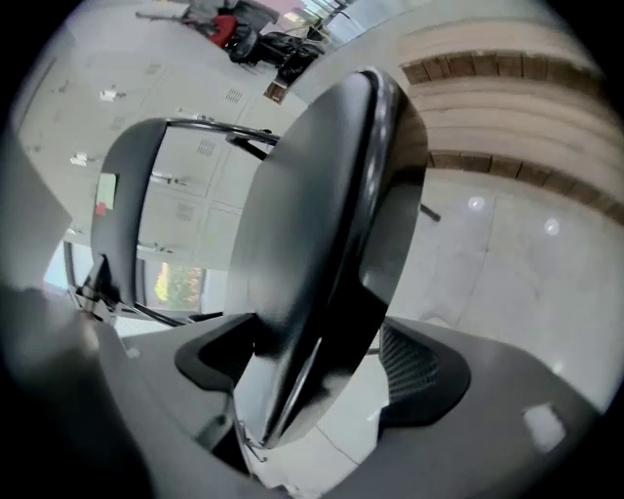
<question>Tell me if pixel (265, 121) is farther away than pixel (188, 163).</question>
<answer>yes</answer>
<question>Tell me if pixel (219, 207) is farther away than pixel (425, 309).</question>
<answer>yes</answer>
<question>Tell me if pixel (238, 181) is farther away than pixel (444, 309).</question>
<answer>yes</answer>
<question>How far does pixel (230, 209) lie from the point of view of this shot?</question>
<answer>About 61.5 centimeters.</answer>
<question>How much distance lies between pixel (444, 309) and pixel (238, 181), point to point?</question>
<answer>Estimated: 91.9 centimeters.</answer>
